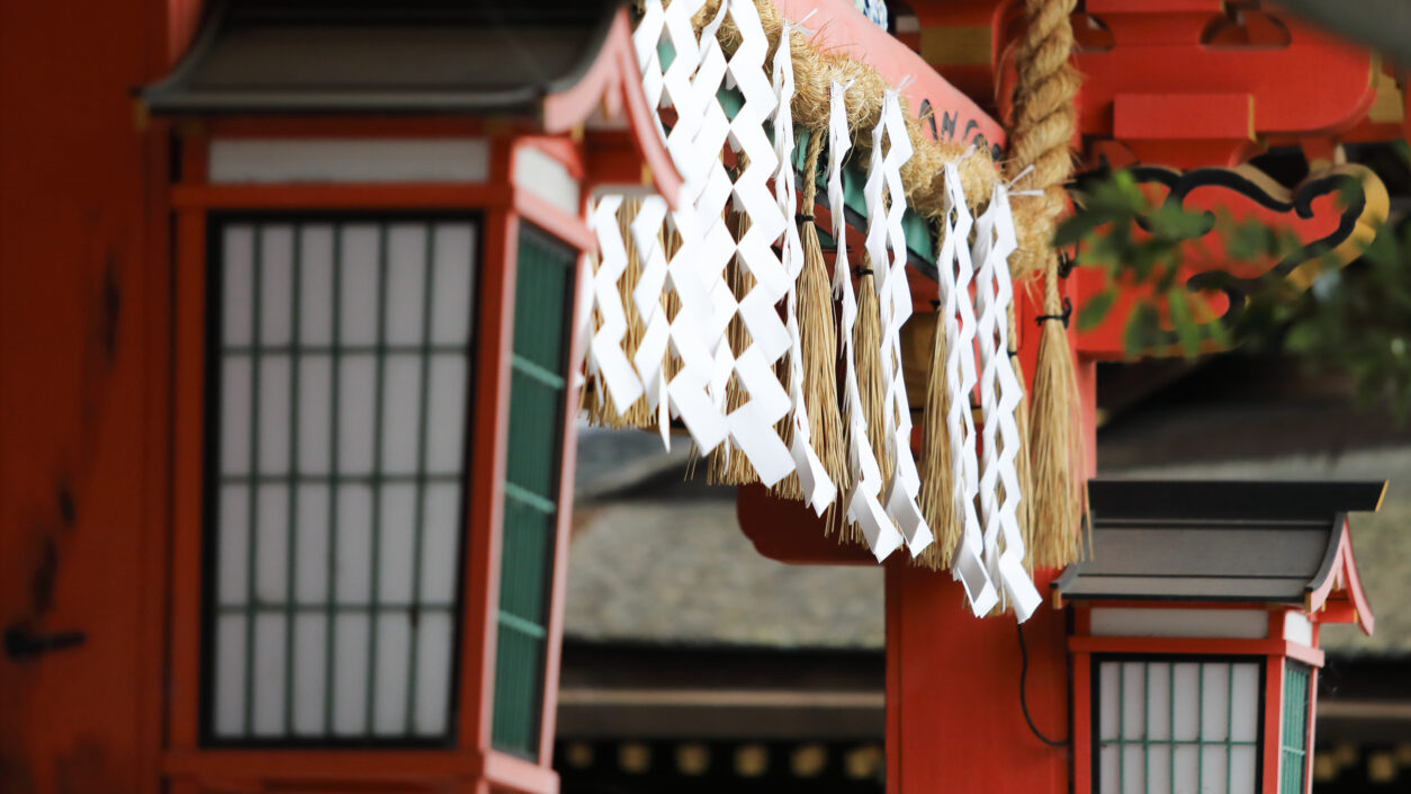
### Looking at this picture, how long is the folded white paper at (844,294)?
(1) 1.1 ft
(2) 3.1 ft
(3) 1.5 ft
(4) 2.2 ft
4

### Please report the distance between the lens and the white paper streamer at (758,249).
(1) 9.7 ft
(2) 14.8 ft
2

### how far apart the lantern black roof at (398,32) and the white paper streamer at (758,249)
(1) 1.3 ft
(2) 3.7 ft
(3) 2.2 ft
2

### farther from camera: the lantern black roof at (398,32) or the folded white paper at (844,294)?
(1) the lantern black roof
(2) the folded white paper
2

